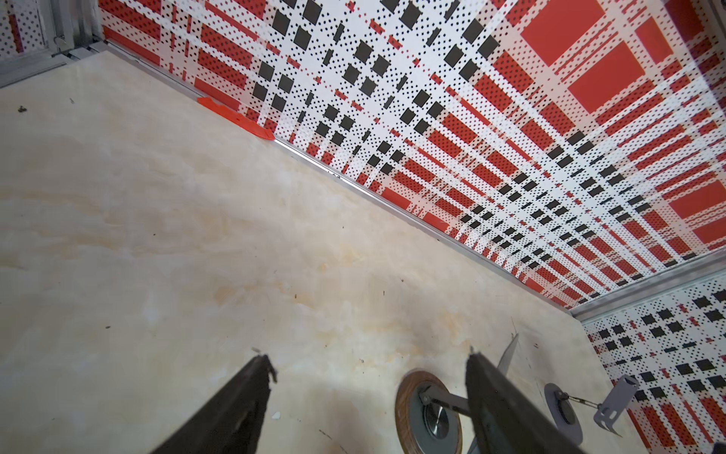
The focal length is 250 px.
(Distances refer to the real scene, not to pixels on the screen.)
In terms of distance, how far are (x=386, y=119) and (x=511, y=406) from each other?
423mm

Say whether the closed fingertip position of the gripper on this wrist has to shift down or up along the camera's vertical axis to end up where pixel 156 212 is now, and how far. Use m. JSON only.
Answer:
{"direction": "up", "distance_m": 0.061}

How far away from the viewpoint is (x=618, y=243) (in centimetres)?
59.0

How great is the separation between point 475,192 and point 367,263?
0.980 feet

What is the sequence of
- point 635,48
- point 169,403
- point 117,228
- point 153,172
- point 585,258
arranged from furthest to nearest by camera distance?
point 585,258 > point 635,48 > point 153,172 > point 117,228 > point 169,403

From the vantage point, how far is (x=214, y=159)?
32.5 centimetres

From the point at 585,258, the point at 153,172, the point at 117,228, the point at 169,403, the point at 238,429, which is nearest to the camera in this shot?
the point at 238,429

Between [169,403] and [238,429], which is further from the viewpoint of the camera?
[169,403]

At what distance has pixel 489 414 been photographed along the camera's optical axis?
0.078 metres

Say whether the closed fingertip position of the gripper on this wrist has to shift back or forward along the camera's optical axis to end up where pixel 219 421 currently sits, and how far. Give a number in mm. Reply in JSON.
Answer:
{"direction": "back", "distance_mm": 29}

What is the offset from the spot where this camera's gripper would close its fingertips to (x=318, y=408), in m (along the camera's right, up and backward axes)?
(-0.045, -0.109, -0.140)

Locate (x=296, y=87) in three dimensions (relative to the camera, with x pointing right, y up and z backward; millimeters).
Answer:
(-111, 203, -403)

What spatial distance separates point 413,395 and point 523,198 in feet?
1.432

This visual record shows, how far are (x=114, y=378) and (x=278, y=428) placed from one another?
0.123 m

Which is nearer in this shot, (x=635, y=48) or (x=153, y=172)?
(x=153, y=172)

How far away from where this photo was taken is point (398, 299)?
0.369 m

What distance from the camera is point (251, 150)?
1.209 ft

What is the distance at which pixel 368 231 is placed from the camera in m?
0.417

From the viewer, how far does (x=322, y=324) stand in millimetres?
282

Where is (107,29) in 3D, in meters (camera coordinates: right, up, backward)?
(-0.361, 0.253, -0.353)

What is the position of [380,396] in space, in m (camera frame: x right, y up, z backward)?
(0.015, -0.175, -0.275)

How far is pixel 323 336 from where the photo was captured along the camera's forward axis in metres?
0.276

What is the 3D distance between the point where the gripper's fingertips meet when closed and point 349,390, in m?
0.198

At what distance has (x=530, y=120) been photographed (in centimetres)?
41.9

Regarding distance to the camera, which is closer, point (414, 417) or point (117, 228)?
point (117, 228)

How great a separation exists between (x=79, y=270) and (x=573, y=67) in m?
0.593

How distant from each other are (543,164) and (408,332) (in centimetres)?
38.7
